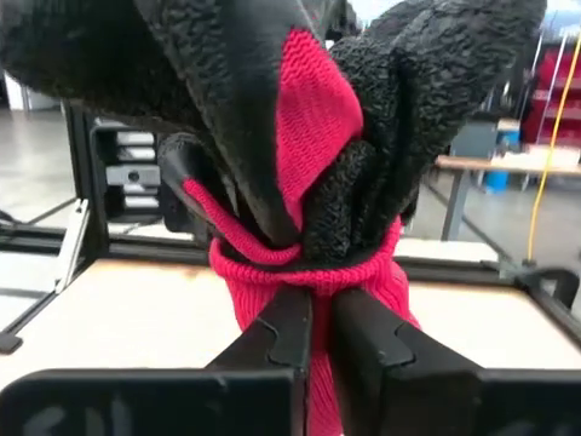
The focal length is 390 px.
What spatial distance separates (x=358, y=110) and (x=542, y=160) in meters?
2.538

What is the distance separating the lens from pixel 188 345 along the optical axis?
47.2cm

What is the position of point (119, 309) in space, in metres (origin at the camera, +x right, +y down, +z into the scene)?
(-0.238, 0.127, 0.530)

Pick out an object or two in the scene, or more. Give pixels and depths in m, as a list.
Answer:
- red knit cuff [305, 279]: 0.090 m

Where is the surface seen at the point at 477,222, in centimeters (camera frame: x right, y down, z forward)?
(155.0, 3.5, 329.6)

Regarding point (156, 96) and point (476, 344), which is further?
point (476, 344)

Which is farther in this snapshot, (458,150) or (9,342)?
(458,150)

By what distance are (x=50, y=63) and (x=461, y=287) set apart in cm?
68.2

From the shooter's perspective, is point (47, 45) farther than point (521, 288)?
No

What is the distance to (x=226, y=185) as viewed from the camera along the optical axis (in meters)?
0.095

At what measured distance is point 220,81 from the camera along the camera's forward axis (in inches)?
2.85

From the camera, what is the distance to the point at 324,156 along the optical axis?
0.281 ft

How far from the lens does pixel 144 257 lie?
2.143ft

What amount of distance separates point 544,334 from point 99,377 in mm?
643

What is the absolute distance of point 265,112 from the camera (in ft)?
0.252

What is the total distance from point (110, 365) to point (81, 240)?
26.0 cm

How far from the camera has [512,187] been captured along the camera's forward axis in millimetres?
4327

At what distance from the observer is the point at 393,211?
93 millimetres
